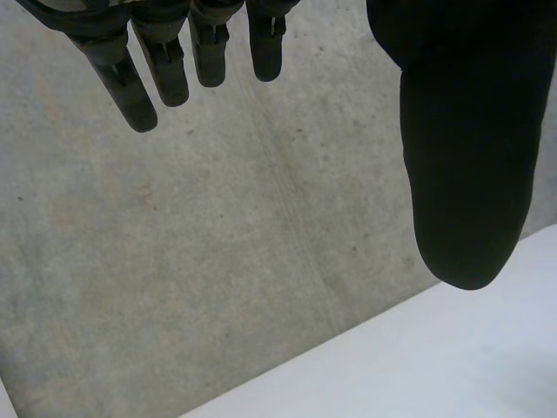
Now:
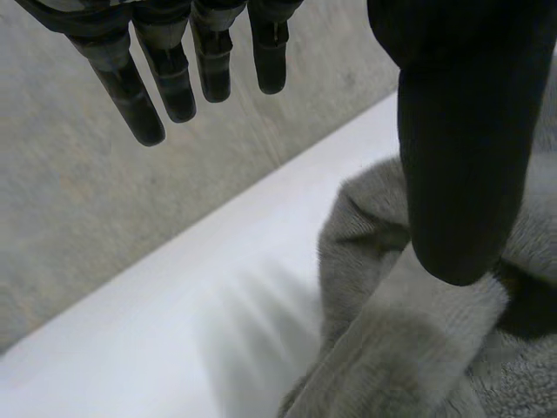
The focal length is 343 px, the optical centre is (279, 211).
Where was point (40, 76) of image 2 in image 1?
[165, 245]
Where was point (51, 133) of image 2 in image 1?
[161, 288]
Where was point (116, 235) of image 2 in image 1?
[186, 378]
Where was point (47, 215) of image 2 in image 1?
[139, 353]
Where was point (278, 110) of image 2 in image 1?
[343, 284]
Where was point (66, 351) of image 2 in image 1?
out of view
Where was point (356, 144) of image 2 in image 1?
[410, 334]
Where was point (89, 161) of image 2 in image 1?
[182, 312]
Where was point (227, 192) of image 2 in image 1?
[287, 353]
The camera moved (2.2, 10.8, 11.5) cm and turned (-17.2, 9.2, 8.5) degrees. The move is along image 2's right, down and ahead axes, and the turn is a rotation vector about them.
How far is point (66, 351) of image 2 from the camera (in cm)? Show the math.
Match in image 1: out of view, so can't triangulate
Estimated depth ~ 41.9 cm
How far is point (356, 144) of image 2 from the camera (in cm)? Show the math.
Match in image 1: (410, 334)
Lens distortion: small
Corrected for the turn = (410, 334) rotated by (17.2, -9.2, -8.5) degrees = (353, 209)
Shift in y = 209 - 144 = 65 px
Pixels from centre = 209 - 211 = -2 px
Depth = (focal length * move down - pixels from centre * move ahead) / shift = (343 * 10.8 - (-2) * 11.5) / 65 = (3704.4 - (-23)) / 65 = 3727.4 / 65 = 57.3 cm
